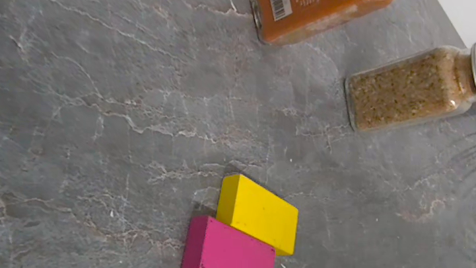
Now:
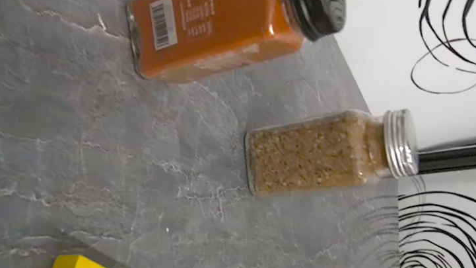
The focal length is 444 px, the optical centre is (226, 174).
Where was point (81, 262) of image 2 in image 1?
[242, 178]
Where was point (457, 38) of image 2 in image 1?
out of view
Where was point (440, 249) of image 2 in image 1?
out of view
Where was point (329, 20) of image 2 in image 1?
out of view
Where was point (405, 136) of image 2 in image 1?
out of view
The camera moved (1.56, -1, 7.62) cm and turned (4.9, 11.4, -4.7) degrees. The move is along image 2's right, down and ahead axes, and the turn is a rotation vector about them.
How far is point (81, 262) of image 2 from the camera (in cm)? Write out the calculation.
Match in image 1: (242, 178)
Lens distortion: small, but non-square pixels can throw off triangulation
Estimated depth ≈ 17.9 cm
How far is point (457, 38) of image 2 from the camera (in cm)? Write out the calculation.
Match in image 1: out of view, so can't triangulate
Estimated depth ≈ 63.3 cm
